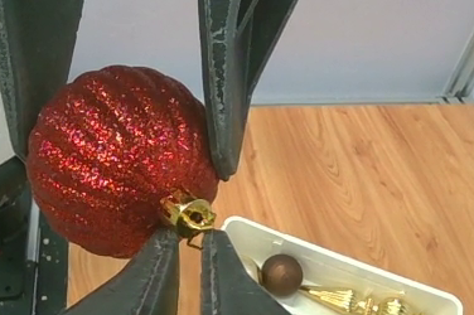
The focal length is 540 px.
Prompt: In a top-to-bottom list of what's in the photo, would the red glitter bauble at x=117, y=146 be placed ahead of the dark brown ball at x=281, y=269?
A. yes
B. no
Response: A.

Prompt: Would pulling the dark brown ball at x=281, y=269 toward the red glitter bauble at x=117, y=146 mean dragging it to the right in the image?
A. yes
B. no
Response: B.

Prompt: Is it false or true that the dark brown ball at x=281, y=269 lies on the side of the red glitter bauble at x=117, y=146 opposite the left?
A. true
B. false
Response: A.

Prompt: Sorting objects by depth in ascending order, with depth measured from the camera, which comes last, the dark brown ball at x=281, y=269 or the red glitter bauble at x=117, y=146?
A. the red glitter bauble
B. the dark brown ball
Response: B.

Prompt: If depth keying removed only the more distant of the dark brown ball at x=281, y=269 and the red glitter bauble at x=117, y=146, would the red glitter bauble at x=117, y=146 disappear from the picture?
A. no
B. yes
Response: A.

